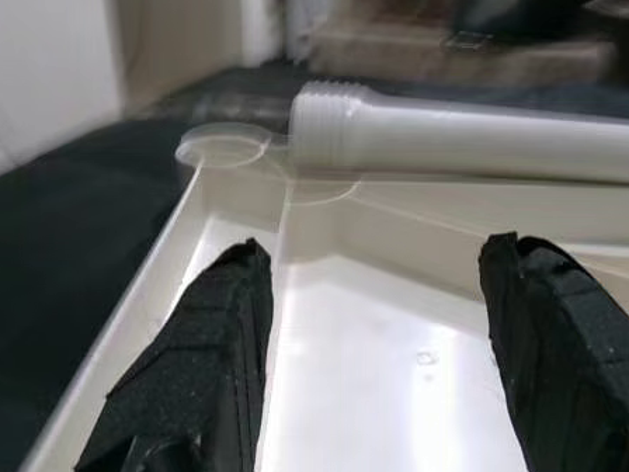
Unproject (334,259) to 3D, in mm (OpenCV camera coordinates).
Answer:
(9, 10, 251)

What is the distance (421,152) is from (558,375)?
0.20 meters

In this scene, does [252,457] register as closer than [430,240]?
Yes

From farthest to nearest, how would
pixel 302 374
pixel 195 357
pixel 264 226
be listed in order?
pixel 264 226 > pixel 302 374 > pixel 195 357

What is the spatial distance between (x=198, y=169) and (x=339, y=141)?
0.07 m

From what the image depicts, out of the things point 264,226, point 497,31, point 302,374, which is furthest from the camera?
point 497,31

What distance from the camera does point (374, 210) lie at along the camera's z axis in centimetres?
25.8

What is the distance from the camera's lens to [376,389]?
0.18 meters

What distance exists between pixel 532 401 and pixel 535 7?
97.7 centimetres

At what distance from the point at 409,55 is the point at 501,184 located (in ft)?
2.46

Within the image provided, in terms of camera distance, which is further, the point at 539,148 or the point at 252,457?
the point at 539,148

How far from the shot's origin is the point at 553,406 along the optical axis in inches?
2.94

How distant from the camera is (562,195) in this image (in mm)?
265

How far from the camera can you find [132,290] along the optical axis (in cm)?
18.9

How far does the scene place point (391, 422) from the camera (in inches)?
6.68

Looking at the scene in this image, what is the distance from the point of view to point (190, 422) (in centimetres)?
6.2

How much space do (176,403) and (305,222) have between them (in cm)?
19.6

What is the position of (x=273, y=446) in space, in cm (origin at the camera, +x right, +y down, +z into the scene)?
(-1.2, 5.9, 16.2)

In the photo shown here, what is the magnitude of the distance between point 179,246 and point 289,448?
0.10m

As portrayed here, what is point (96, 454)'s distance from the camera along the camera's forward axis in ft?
0.20

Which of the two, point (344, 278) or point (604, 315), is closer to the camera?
point (604, 315)

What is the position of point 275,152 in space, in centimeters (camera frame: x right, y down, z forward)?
(-2.1, -4.4, 29.9)

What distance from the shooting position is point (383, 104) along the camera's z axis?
273 millimetres
